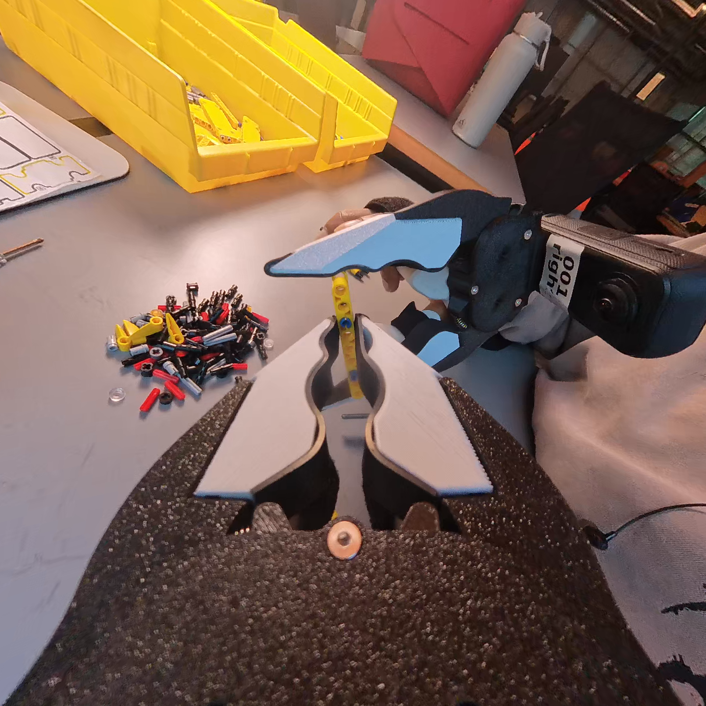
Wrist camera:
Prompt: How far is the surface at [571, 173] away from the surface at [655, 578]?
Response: Approx. 1183 mm.

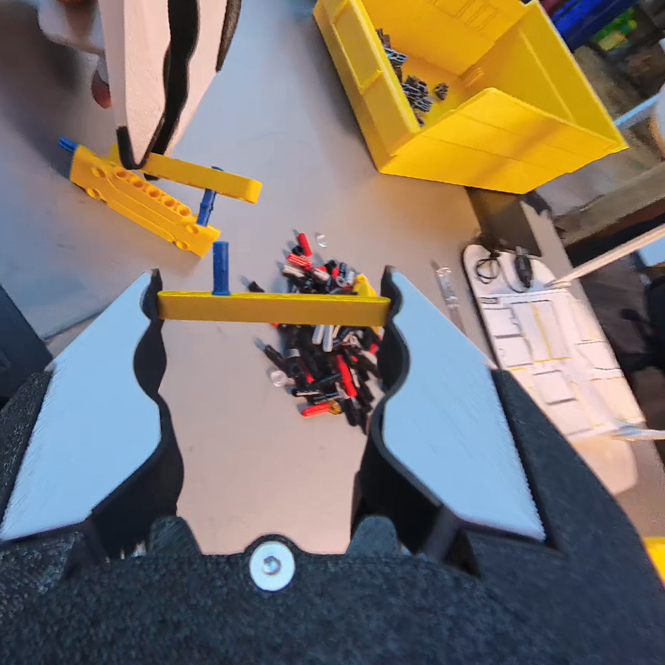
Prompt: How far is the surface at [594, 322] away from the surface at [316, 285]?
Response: Approx. 355 mm.

